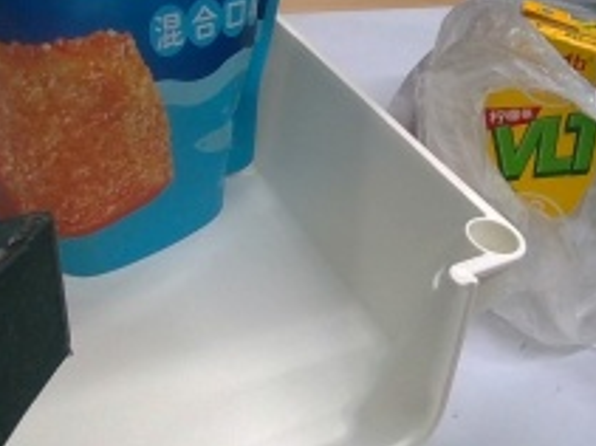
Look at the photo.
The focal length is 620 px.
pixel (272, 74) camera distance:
28.5 centimeters
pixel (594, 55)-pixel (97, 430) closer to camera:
Pixel (97, 430)
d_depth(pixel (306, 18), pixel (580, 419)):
24.7 centimeters
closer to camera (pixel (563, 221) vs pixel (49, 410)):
Pixel (49, 410)
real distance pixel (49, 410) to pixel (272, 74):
16.9 centimeters
